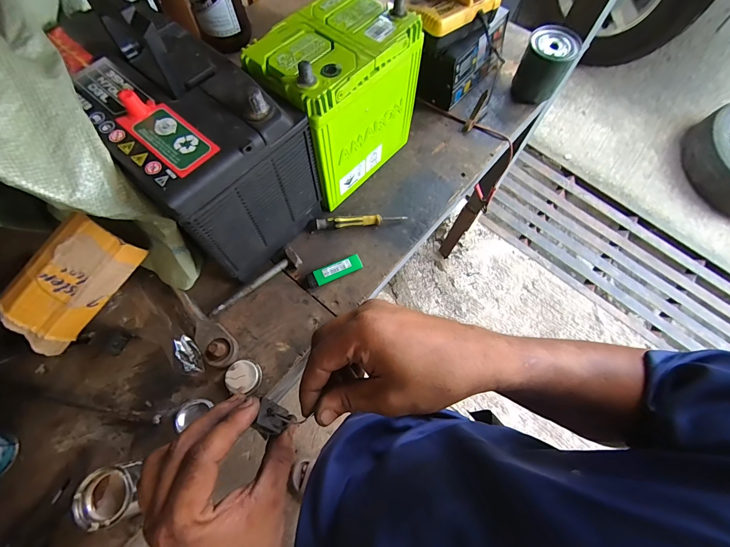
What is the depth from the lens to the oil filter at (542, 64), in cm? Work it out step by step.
Edges: (563, 26), (531, 104)
Physical size across the view: about 14.9 cm
Size in pixels = sqrt((563 - 531)^2 + (104 - 26)^2) = 84 px
Focal length: about 340 px
Depth = focal length * physical size / size in pixels = 340 * 14.9 / 84 = 60.3 cm
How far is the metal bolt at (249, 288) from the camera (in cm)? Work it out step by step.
Edges: (213, 315), (292, 248)
Physical size across the view: about 14.6 cm
Size in pixels = sqrt((292 - 213)^2 + (315 - 248)^2) = 104 px
Depth = focal length * physical size / size in pixels = 340 * 14.6 / 104 = 47.7 cm
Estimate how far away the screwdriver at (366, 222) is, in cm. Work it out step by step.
Edges: (314, 224), (408, 217)
Physical size across the view: about 14.3 cm
Size in pixels = sqrt((408 - 314)^2 + (224 - 217)^2) = 94 px
Depth = focal length * physical size / size in pixels = 340 * 14.3 / 94 = 51.7 cm
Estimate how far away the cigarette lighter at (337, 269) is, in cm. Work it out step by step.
Edges: (306, 282), (361, 260)
Physical size across the view: about 8.4 cm
Size in pixels = sqrt((361 - 306)^2 + (282 - 260)^2) = 59 px
Depth = focal length * physical size / size in pixels = 340 * 8.4 / 59 = 48.4 cm
